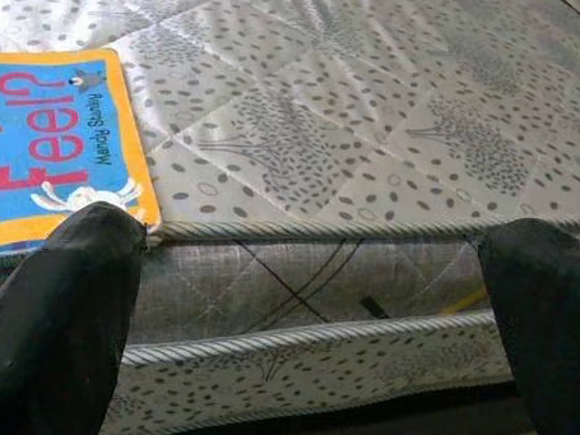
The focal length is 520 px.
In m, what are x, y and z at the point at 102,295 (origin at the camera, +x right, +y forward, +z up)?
(-0.028, 0.076, -0.012)

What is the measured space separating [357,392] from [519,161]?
22.0 centimetres

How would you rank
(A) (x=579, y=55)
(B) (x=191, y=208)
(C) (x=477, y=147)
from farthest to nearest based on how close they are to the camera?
(A) (x=579, y=55) > (C) (x=477, y=147) > (B) (x=191, y=208)

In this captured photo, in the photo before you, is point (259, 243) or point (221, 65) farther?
point (221, 65)

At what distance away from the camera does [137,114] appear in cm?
32.1

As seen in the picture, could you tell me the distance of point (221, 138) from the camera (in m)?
0.325

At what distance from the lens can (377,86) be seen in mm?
415

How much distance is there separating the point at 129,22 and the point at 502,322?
1.222 ft

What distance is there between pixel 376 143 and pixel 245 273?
5.69 inches

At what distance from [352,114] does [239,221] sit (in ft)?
0.471

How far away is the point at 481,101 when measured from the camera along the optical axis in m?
0.443

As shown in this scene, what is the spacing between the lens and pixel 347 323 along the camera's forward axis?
1.061 feet

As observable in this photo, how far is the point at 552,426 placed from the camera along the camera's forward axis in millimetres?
80

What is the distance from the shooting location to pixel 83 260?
0.073 m

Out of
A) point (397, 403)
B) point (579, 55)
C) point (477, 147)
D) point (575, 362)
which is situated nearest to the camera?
point (575, 362)

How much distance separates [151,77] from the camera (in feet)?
1.144

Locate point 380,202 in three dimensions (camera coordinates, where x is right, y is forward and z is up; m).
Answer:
(0.056, 0.325, 0.010)

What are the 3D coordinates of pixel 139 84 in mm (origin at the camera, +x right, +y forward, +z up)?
(-100, 340, 88)

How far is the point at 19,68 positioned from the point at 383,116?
24.8cm

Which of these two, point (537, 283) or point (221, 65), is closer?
point (537, 283)

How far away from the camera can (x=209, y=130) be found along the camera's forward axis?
32.7 centimetres

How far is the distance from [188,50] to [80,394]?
0.347m

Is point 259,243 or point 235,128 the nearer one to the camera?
point 259,243
